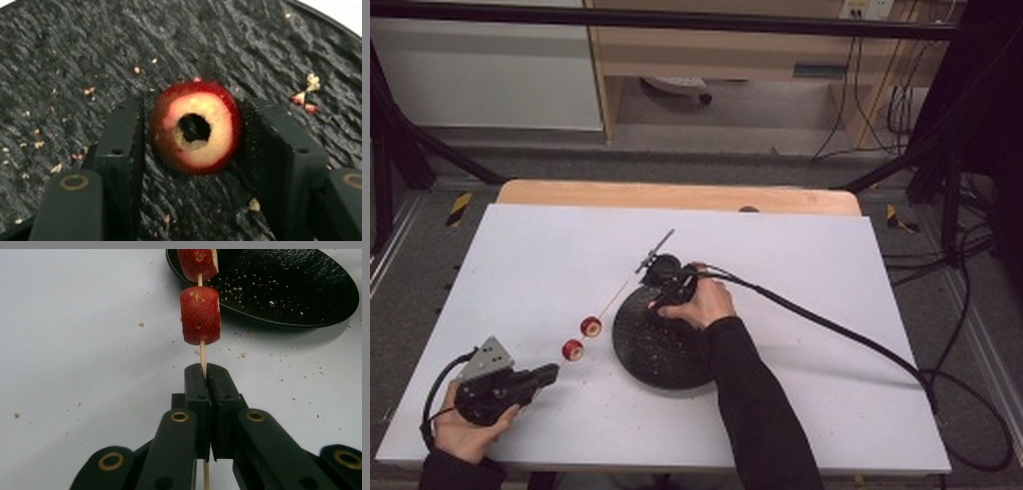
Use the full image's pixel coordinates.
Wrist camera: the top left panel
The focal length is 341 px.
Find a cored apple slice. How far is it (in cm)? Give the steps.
Pixel: (193, 127)
Edge pixels: (195, 80), (195, 174)
Span in the image = 174 - 80 = 94 px
Physical span: about 2.4 cm
Depth = focal length * physical span / span in the image = 341 * 2.4 / 94 = 8.7 cm
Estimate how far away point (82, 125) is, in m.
0.118
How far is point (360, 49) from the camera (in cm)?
10.5
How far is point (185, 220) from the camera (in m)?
0.113
